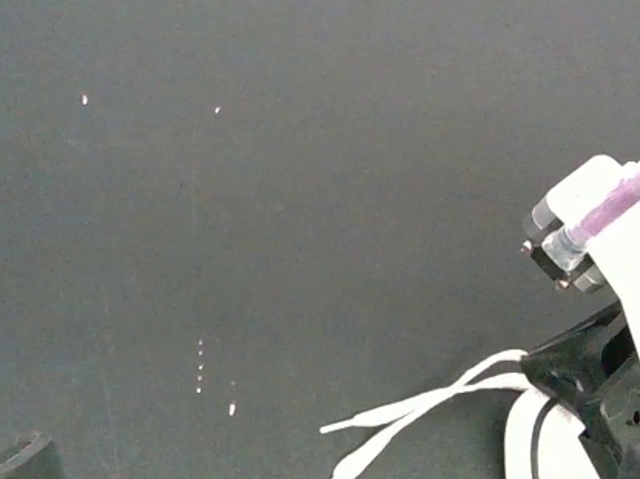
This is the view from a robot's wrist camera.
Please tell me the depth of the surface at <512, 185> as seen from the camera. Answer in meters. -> 0.422 m
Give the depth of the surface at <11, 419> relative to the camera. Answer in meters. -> 0.301 m
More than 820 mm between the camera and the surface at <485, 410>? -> No
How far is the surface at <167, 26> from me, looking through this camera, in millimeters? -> 450 mm
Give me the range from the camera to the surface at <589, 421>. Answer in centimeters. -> 21.5 cm
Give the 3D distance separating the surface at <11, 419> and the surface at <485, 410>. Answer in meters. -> 0.253 m
